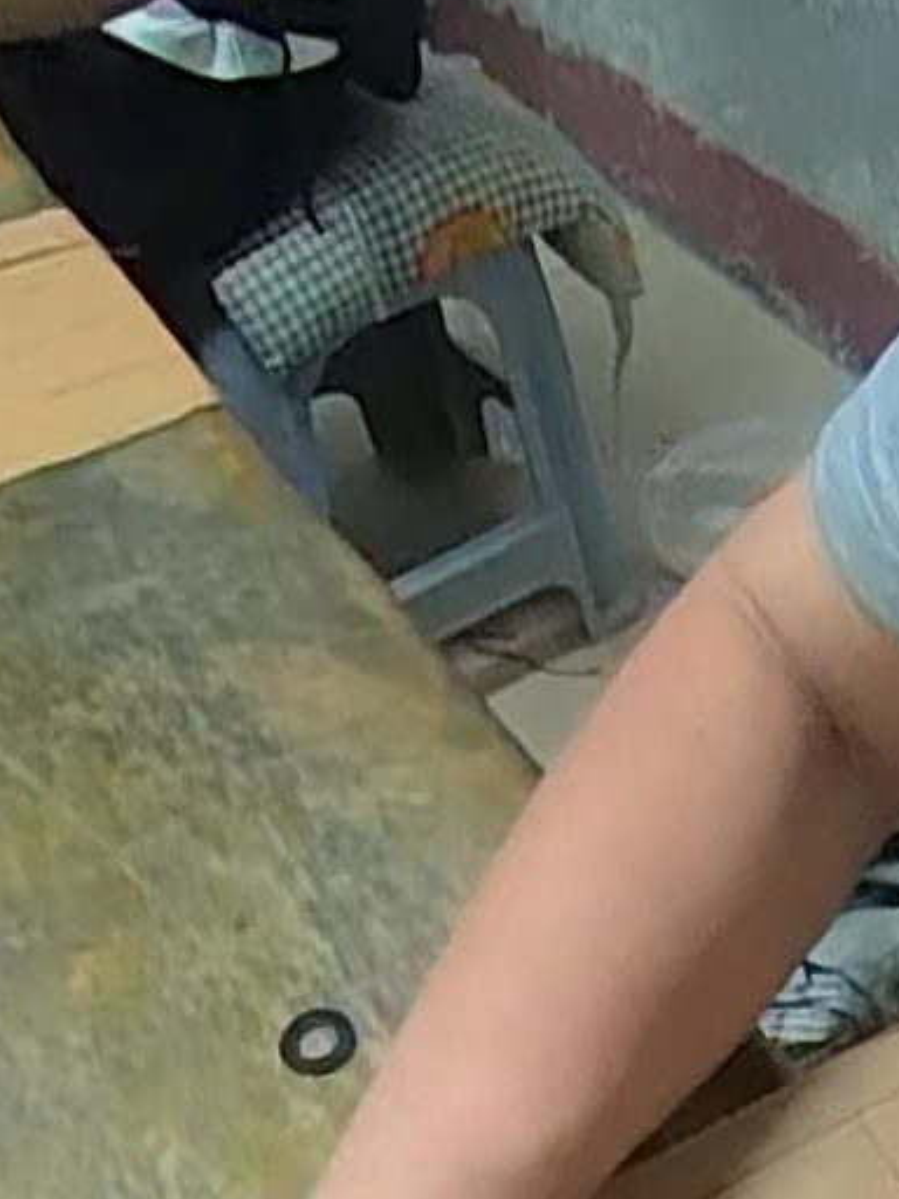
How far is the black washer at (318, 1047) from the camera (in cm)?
42.2
